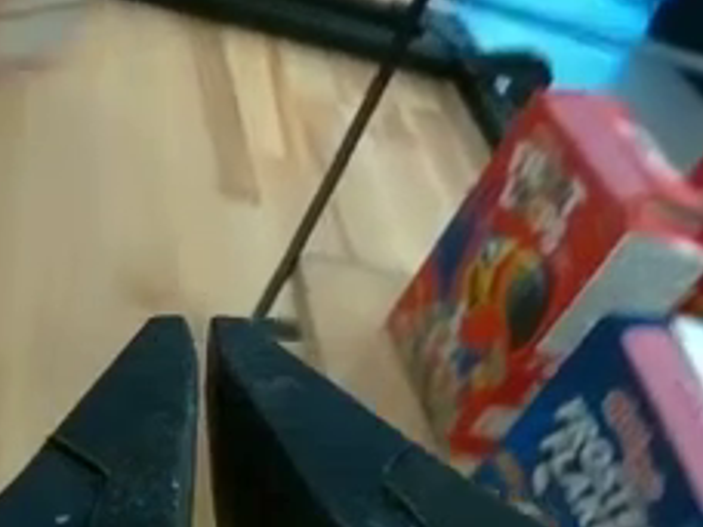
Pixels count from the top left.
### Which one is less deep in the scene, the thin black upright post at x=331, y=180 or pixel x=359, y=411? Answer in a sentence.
Pixel x=359, y=411 is the nearer one.

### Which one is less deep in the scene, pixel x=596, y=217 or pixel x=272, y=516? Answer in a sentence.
Pixel x=272, y=516 is the nearer one.

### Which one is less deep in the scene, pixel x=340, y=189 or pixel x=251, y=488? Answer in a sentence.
Pixel x=251, y=488 is the nearer one.

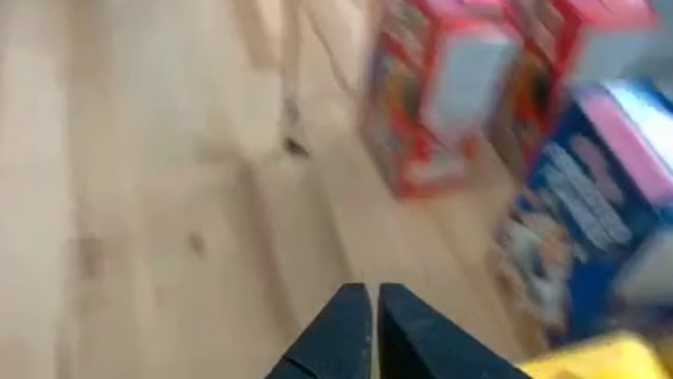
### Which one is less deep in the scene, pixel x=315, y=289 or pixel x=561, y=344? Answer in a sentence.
Pixel x=561, y=344 is the nearer one.

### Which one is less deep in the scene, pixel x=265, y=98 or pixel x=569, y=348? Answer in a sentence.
Pixel x=569, y=348 is the nearer one.

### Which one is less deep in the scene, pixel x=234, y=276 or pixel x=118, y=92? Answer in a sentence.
Pixel x=234, y=276 is the nearer one.

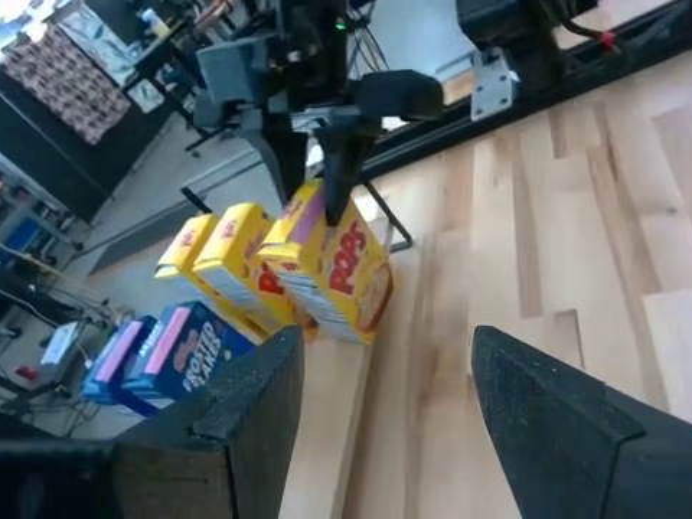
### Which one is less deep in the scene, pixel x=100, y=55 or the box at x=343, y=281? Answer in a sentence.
The box at x=343, y=281 is the nearer one.

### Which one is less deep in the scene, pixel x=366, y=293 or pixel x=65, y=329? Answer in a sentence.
Pixel x=366, y=293 is the nearer one.

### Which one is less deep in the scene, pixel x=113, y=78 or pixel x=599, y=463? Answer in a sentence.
Pixel x=599, y=463 is the nearer one.

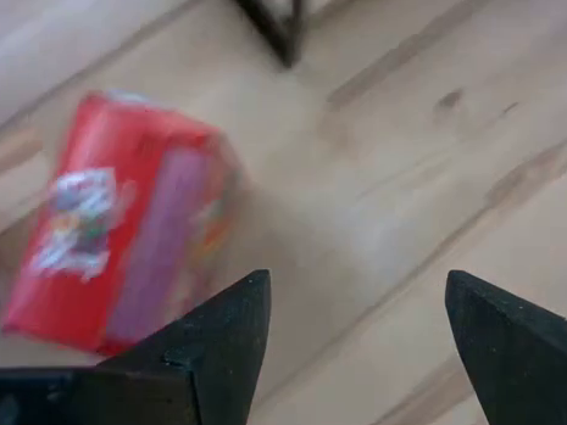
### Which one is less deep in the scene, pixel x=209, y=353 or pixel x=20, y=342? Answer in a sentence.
Pixel x=209, y=353 is the nearer one.

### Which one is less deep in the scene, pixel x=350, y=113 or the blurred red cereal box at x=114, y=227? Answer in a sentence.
The blurred red cereal box at x=114, y=227 is the nearer one.

